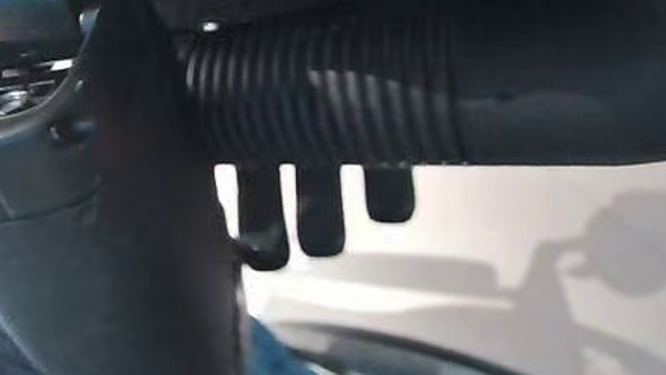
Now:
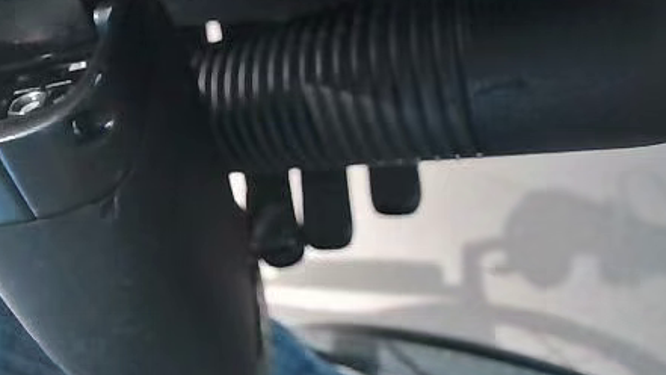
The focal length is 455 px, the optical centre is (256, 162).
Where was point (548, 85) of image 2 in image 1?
moved
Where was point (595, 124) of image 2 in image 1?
on the gripper
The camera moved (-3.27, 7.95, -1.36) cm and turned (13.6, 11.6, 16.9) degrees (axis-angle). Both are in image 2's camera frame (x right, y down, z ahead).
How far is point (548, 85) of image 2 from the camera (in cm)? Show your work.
Same point in image 1: it moved, so can't triangulate
Depth by eye ≈ 6.8 cm
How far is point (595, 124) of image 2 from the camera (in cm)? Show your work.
Same point in image 1: it moves with the camera, so can't triangulate
Depth by eye ≈ 7.0 cm
